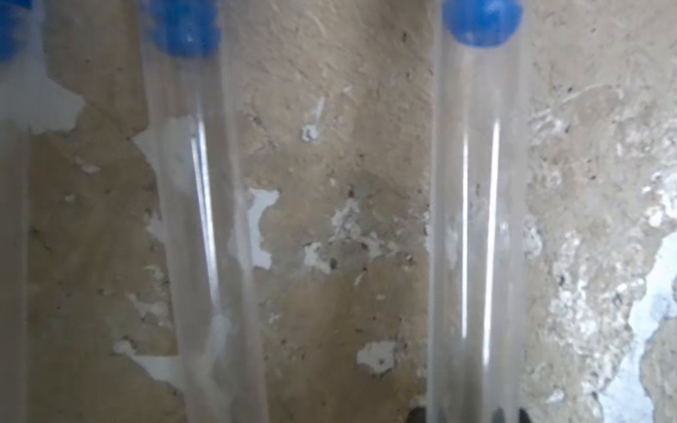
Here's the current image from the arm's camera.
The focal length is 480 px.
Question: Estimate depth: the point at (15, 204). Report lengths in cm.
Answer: Approximately 12.1cm.

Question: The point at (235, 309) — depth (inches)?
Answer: Approximately 4.5in.

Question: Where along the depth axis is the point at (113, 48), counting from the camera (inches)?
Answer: Approximately 4.4in.

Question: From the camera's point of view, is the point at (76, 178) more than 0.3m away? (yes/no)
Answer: No.

